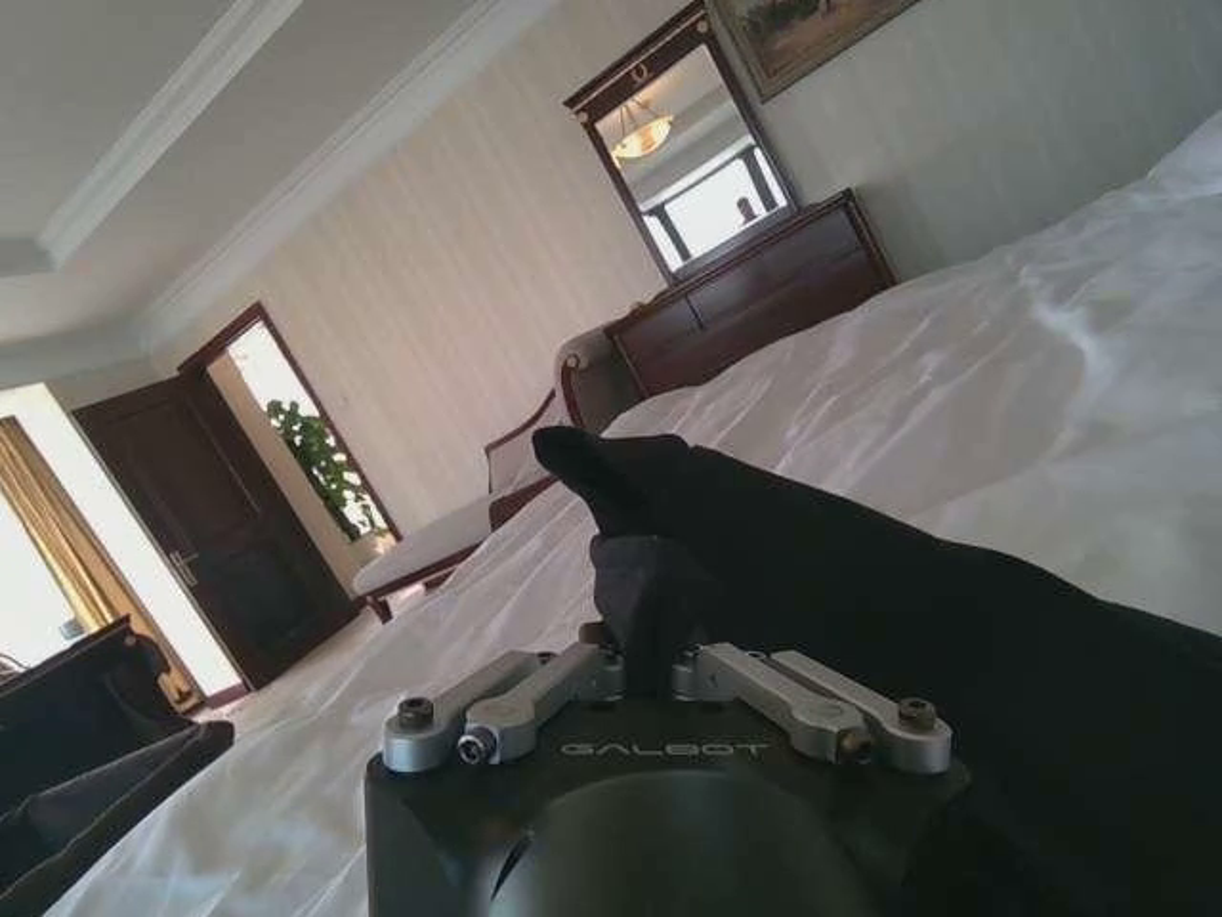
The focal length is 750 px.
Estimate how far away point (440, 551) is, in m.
3.627
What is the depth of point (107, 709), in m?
2.873
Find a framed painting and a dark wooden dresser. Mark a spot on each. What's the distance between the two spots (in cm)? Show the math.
Framed painting: pixel (787, 39), depth: about 302.5 cm
Dark wooden dresser: pixel (816, 266), depth: about 286.9 cm
Difference in the image plane: about 97.6 cm
Depth difference = 302.5 - 286.9 = 15.6 cm
Straight-line distance = sqrt(difference in the image plane^2 + depth difference^2) = sqrt(97.6^2 + 15.6^2) = 98.8 cm
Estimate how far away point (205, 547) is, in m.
4.269
